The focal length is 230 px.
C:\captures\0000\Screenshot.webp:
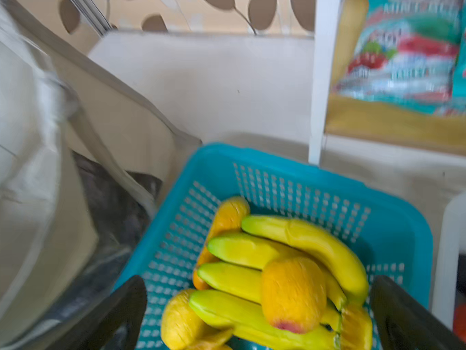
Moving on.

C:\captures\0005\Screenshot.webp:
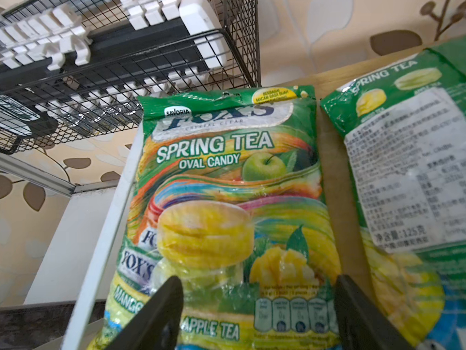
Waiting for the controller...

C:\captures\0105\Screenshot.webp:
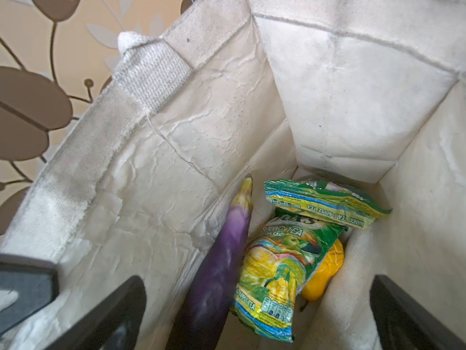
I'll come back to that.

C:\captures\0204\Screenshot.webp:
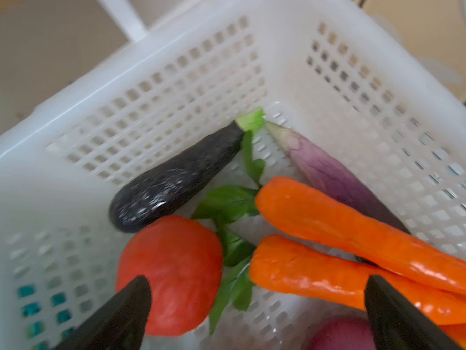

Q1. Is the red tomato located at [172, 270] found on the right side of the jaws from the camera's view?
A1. no

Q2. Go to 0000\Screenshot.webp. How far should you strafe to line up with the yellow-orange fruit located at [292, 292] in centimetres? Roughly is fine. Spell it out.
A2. three centimetres to the right

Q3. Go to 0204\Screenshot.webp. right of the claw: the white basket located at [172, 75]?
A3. no

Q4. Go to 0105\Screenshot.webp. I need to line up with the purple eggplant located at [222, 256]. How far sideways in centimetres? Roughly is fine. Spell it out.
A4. four centimetres to the left

